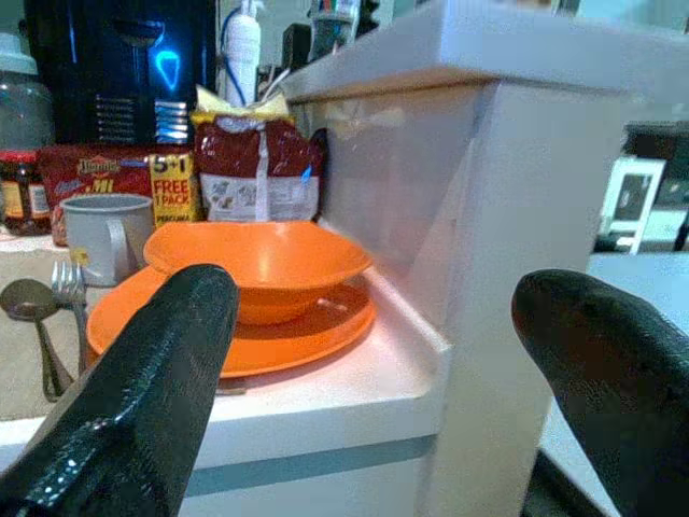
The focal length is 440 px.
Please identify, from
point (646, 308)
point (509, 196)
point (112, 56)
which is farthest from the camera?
point (112, 56)

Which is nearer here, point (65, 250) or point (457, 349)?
point (457, 349)

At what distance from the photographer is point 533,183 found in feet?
0.847

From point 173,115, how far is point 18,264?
13.67 inches

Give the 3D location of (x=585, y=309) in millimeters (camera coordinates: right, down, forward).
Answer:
(44, 10, 78)

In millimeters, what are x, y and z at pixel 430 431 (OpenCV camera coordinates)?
(59, 122, 298)

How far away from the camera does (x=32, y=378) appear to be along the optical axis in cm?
27.8

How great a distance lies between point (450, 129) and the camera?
11.00 inches

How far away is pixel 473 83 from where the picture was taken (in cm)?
25.5

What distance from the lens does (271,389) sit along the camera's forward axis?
0.923 ft

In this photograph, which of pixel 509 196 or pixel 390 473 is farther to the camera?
pixel 390 473

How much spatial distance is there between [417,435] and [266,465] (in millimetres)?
102

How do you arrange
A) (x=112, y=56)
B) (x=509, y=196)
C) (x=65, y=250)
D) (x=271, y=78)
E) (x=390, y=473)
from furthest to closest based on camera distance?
(x=271, y=78) → (x=112, y=56) → (x=65, y=250) → (x=390, y=473) → (x=509, y=196)

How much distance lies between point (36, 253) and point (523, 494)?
1.832 feet

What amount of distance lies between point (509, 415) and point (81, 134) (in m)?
0.710

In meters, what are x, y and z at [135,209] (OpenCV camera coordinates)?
(-0.200, -0.042, 0.417)

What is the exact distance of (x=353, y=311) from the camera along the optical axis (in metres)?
0.370

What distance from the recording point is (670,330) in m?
0.068

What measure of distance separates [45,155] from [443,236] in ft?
1.586

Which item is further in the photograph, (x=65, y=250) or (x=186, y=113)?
(x=186, y=113)

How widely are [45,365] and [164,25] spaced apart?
58.2 cm

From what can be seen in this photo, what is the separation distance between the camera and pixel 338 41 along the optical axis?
0.768 m

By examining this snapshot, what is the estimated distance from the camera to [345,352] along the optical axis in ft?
1.082
